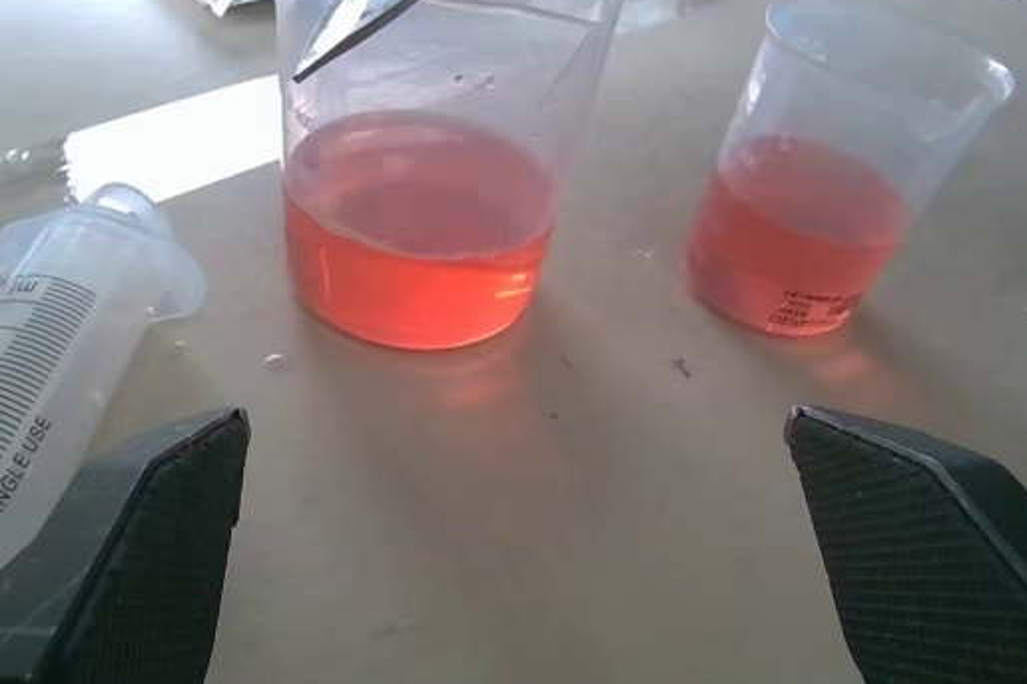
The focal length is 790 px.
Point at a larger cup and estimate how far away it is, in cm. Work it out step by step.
Pixel: (798, 202)
Edges: (728, 131), (923, 208)
Size in pixels = sqrt((923 - 728)^2 + (208 - 131)^2) = 210 px
Physical size ≈ 6.2 cm
Depth = focal length * physical size / size in pixels = 790 * 6.2 / 210 = 23.3 cm
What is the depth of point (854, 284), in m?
0.248
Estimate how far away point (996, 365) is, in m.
0.268
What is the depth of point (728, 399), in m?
0.240
